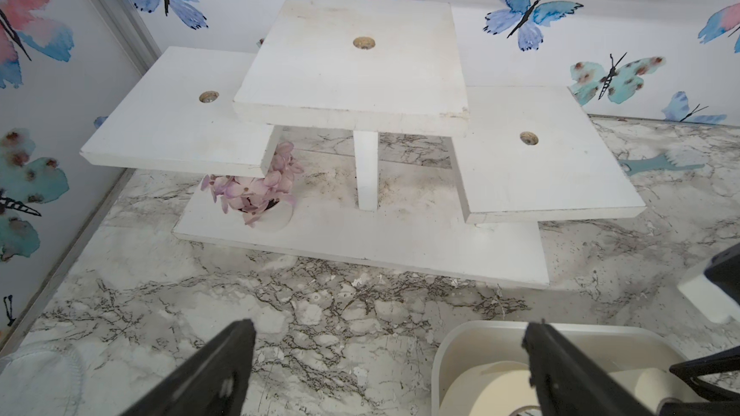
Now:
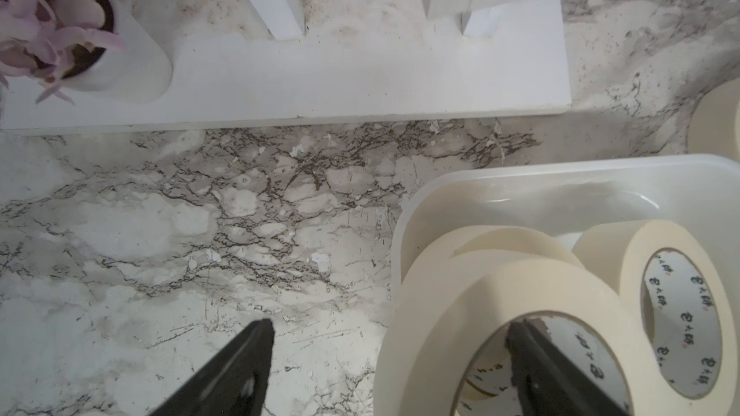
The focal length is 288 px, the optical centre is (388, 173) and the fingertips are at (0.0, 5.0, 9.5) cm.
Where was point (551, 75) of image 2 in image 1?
[534, 262]
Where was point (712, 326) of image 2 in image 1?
out of view
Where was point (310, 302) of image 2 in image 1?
[345, 413]
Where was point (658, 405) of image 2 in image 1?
out of view
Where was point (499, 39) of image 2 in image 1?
[499, 233]
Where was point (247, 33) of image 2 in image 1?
[342, 202]
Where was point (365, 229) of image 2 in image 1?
[398, 354]
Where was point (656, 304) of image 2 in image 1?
out of view
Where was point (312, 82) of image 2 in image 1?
[377, 238]
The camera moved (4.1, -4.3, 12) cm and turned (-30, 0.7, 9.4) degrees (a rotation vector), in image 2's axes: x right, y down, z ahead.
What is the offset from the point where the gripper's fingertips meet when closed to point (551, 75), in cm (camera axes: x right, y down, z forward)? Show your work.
Same point in image 1: (534, 262)
Lens distortion: small
Without the rotation = (534, 262) rotated by (30, -0.7, -9.4) degrees = (530, 83)
Parallax in x = 530 − 551 = -21 px
Pixels from centre = 530 − 388 = 142 px
Depth = (focal length × move right − pixels from centre × move ahead) / parallax = (288 × 4.1 − 142 × 12) / (-21) = (1180.8 − 1704) / (-21) = -523.2 / (-21) = 24.9 cm
Right of the camera ≈ 14.1 cm
Down from the camera ≈ -7.9 cm
From the fingertips = (right, down, depth) − fingertips = (14.1, -7.9, 24.9) − (0.0, 5.0, 9.5) = (14.1, -12.9, 15.4) cm
Is that point where the fingertips would close? no
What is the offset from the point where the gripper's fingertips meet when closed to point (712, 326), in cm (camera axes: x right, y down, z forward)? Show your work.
Same point in image 1: out of view, so can't triangulate
Depth ≈ 18.7 cm
Right of the camera ≈ 21.1 cm
Down from the camera ≈ 9.4 cm
From the fingertips = (right, down, depth) − fingertips = (21.1, 9.4, 18.7) − (0.0, 5.0, 9.5) = (21.1, 4.4, 9.2) cm
Is that point where the fingertips would close? no
